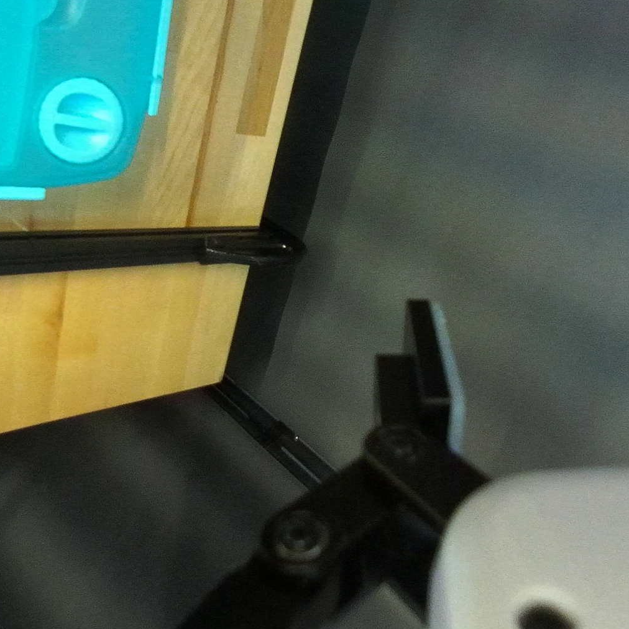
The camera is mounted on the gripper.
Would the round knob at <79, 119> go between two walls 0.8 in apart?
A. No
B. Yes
A
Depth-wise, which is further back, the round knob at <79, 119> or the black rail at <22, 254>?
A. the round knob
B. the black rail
B
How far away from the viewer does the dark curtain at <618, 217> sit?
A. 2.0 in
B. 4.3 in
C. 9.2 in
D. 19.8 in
D
